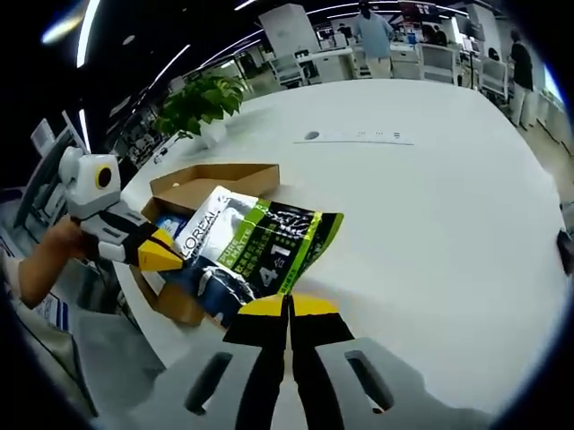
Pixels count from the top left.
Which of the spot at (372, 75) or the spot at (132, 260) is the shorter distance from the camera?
spot at (132, 260)

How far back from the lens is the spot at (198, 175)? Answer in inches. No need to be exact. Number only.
19

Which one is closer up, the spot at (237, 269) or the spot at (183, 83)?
spot at (237, 269)

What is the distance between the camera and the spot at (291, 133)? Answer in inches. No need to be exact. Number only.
20

